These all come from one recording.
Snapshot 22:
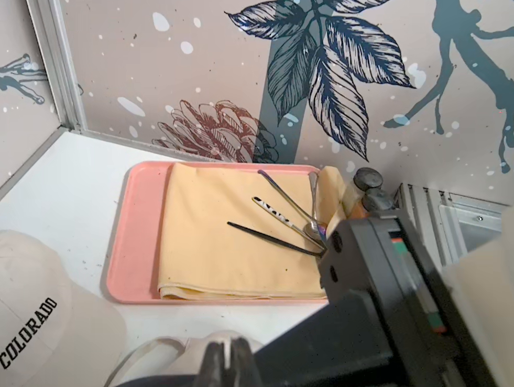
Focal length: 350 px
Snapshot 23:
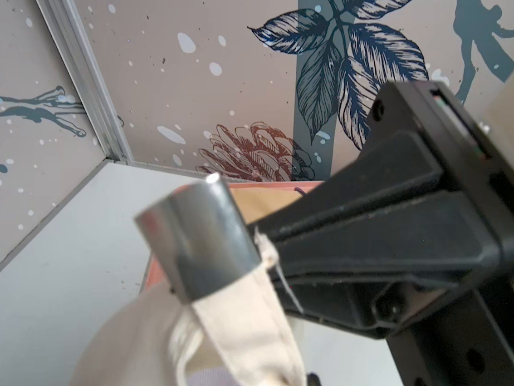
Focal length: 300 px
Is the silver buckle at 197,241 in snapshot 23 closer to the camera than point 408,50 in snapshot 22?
Yes
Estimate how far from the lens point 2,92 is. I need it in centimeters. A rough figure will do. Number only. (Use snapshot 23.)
58
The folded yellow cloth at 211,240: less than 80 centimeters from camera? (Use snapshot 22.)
Yes
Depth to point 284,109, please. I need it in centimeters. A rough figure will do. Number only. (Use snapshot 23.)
61
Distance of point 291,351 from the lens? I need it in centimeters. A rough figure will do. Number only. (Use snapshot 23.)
8
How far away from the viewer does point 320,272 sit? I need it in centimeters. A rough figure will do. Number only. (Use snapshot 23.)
8
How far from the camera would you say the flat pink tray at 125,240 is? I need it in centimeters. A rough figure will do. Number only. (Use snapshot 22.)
56
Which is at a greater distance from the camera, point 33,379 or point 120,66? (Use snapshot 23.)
point 120,66
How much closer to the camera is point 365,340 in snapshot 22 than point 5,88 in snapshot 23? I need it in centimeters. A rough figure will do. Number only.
47
